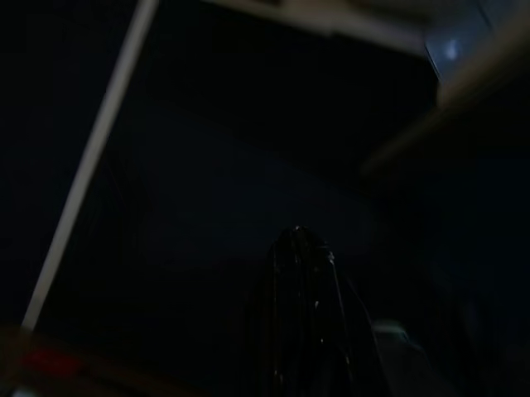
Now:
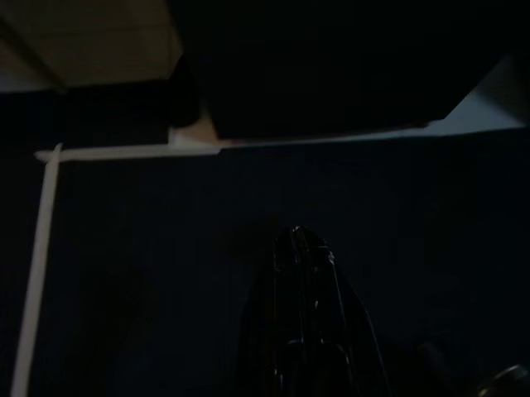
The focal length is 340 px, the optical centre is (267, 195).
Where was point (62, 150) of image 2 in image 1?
out of view
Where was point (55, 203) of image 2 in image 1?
[152, 35]
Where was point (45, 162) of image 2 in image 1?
out of view
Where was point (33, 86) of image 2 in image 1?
out of view
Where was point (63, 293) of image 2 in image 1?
[139, 124]
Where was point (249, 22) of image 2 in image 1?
out of view
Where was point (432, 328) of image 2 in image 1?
[481, 285]
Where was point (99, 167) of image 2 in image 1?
[204, 13]
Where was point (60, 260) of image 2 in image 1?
[143, 92]
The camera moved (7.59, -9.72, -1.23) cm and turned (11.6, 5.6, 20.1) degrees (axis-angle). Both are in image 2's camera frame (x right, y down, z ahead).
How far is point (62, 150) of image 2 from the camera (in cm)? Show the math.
In image 1: out of view, so can't triangulate
Estimated depth ≈ 78.8 cm
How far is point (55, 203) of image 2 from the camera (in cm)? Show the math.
In image 1: (152, 35)
Lens distortion: small
With the camera's turn undone = (152, 35) rotated by (-11.6, -5.6, -20.1) degrees = (86, 159)
Shift in y = 159 − 203 = -44 px
Pixels from centre = 159 − 195 = -36 px
Depth = (focal length × move down − pixels from centre × move ahead) ÷ shift = (340 × (-9.72) − (-36) × (-1.23)) ÷ (-44) = (-3304.8 − 44.28) ÷ (-44) = -3349.08 ÷ (-44) = 76.1 cm
